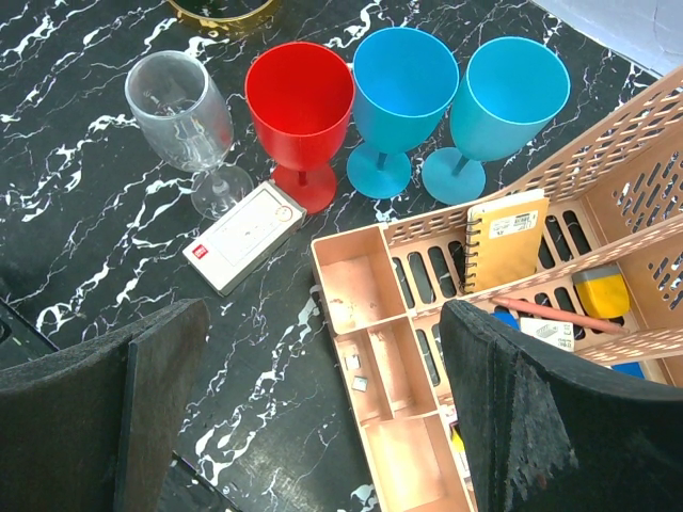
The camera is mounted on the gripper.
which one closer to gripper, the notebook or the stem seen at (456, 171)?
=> The notebook.
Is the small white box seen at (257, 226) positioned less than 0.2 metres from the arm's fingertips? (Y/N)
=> N.
